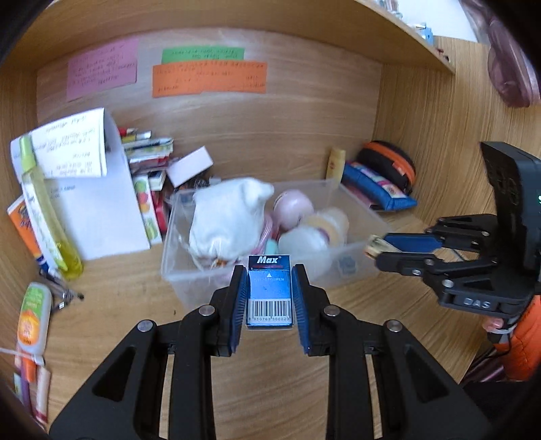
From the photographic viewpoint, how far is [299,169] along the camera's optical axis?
0.468 meters

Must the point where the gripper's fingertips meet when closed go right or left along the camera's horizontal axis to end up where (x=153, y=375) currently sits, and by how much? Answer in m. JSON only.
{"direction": "left", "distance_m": 0.039}

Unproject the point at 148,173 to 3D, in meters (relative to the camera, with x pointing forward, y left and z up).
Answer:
(0.251, 0.171, 0.064)

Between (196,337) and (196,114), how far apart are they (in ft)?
1.183

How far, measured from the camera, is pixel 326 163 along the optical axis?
1.604ft

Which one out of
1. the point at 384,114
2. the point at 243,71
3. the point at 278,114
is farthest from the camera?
the point at 384,114

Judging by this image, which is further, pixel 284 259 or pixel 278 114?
pixel 278 114

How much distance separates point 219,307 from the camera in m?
0.083

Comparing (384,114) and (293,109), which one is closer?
(293,109)

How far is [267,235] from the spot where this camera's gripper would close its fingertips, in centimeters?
13.1

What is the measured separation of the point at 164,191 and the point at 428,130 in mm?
540

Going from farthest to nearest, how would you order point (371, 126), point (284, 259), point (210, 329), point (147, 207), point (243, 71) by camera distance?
point (371, 126)
point (243, 71)
point (147, 207)
point (284, 259)
point (210, 329)

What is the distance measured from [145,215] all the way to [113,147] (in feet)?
0.370

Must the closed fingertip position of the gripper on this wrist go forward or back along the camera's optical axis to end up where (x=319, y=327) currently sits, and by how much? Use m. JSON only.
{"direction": "back", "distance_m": 0.058}

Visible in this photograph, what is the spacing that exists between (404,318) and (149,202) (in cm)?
37.4

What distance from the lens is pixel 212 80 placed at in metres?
0.295

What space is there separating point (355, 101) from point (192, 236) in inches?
18.59

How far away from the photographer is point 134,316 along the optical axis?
0.183 meters

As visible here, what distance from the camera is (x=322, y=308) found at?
0.082 metres

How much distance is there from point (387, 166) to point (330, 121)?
0.540 feet

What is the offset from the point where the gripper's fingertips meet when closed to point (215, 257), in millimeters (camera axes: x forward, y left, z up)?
(79, 57, -5)

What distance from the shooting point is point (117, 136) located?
17.2 centimetres

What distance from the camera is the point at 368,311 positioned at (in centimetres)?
21.5

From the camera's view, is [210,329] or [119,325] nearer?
[210,329]

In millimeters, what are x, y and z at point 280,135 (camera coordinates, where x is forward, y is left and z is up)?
(406, -20, 173)

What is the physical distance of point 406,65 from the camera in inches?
11.96

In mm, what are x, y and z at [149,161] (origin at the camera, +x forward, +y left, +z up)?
(234, 159, 76)
